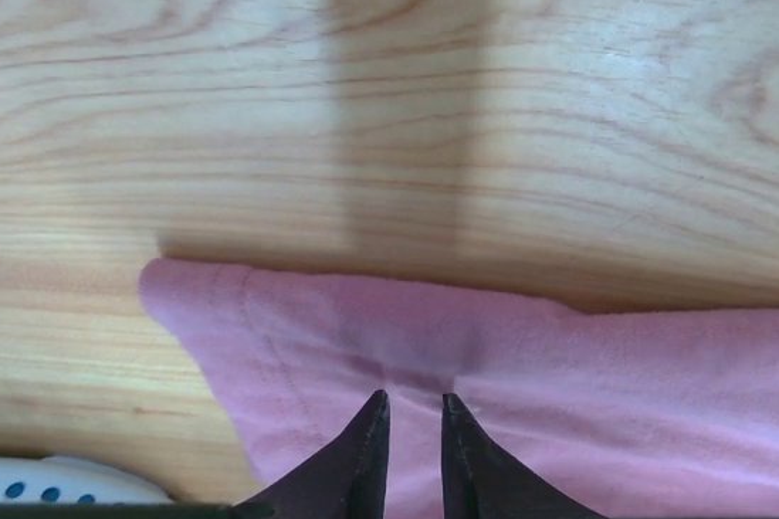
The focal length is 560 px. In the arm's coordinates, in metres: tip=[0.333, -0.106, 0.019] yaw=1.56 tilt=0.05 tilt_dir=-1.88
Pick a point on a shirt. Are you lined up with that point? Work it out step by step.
Shirt: at (636, 397)
Going straight down, the gripper lands at: (414, 405)
Error right in the picture: about 0.053 m
Error up in the picture: about 0.020 m
Picture right, in the arm's axes = (cos(yaw), sin(yaw)) = (cos(1.56), sin(1.56)) = (0.011, 1.000)
Picture up, in the arm's axes = (-sin(yaw), cos(yaw)) = (-1.000, 0.011)
Move = error right * picture right + error up * picture up = 0.053 * (0.011, 1.000) + 0.020 * (-1.000, 0.011) = (-0.019, 0.053) m
Goal = tip + move = (0.333, -0.106) + (-0.019, 0.053) = (0.314, -0.053) m
Length of the move = sqrt((-0.019)^2 + 0.053^2) = 0.056 m
Lined up (within 0.02 m)? 0.056 >= 0.02, so no
